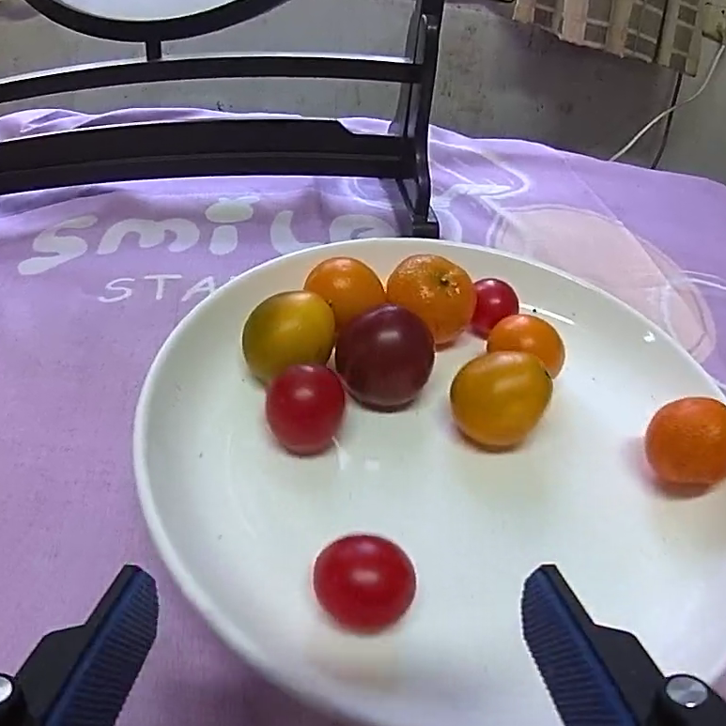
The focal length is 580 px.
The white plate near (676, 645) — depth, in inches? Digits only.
6.5
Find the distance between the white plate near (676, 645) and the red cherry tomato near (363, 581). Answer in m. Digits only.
0.114
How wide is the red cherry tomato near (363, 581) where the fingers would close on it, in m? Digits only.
0.030
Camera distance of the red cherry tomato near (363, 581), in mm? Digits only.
159
